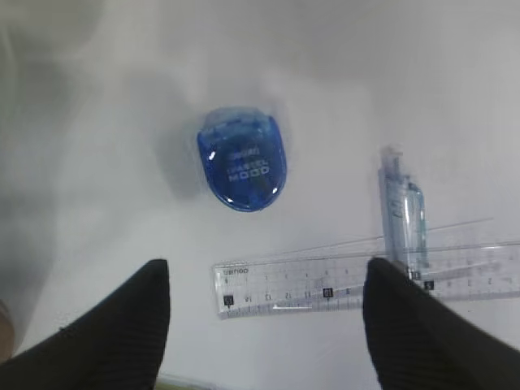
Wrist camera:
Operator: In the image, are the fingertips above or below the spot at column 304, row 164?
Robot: In the image, the fingertips are below the spot at column 304, row 164.
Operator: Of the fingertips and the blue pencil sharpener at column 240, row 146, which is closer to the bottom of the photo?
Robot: The fingertips are nearer the bottom of the photo than the blue pencil sharpener at column 240, row 146.
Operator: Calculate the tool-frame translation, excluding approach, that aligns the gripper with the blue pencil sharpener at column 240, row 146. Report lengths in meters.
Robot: Go 0.011 m to the left and 0.027 m up.
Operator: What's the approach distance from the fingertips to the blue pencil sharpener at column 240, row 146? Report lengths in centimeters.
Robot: It's 6.0 cm.
